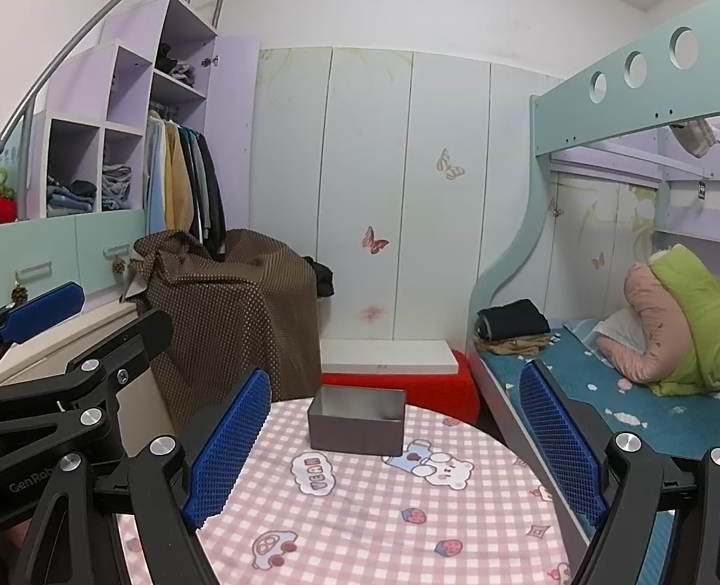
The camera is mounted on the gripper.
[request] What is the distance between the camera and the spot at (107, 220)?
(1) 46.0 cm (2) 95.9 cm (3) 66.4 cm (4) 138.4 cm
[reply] 2
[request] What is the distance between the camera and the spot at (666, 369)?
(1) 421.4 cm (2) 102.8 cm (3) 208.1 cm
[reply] 2
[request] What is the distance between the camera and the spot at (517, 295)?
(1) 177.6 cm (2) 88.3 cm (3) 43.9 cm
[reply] 1
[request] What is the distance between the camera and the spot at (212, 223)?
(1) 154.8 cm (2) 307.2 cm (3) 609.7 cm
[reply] 1
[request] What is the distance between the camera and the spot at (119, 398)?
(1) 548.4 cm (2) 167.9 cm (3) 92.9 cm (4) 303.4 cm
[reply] 3
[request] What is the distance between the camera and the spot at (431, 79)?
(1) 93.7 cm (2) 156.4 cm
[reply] 2
